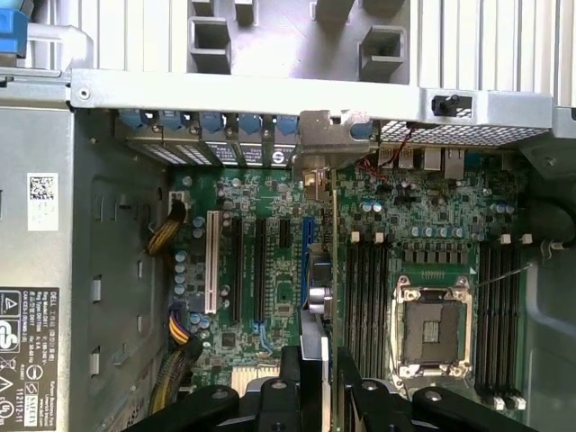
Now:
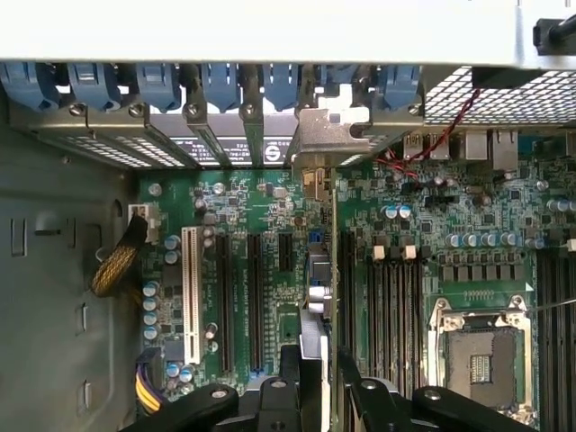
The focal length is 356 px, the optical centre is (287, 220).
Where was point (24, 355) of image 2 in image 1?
[113, 284]
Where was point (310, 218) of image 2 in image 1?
[304, 208]
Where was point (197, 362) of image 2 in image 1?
[214, 312]
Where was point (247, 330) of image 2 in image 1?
[252, 292]
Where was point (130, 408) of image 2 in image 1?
[163, 343]
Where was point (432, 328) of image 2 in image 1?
[395, 298]
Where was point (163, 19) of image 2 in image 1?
[224, 89]
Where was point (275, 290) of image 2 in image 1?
[275, 262]
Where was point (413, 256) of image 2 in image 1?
[381, 240]
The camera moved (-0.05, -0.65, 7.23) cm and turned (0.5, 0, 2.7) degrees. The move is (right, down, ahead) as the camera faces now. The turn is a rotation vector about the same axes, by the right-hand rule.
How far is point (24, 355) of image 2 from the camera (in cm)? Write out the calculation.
Same point in image 1: (113, 284)
Lens distortion: small
Without the rotation = (113, 284) rotated by (-0.5, 0, -2.7) degrees = (116, 295)
Disparity in x = 116 - 24 = 92 px
Pixels from centre = 116 - 287 = -171 px
Depth = (focal length * move right - pixels from centre * move ahead) / disparity = (356 * (-0.05) - (-171) * 7.23) / 92 = (-17.8 - (-1236.33)) / 92 = 1218.53 / 92 = 13.2 cm
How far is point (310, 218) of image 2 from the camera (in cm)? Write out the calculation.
Same point in image 1: (304, 208)
Lens distortion: small
Without the rotation = (304, 208) rotated by (-0.5, 0, -2.7) degrees = (303, 210)
Disparity in y = 210 - 218 = -8 px, too small to triangulate
Depth ~ 24.0 cm
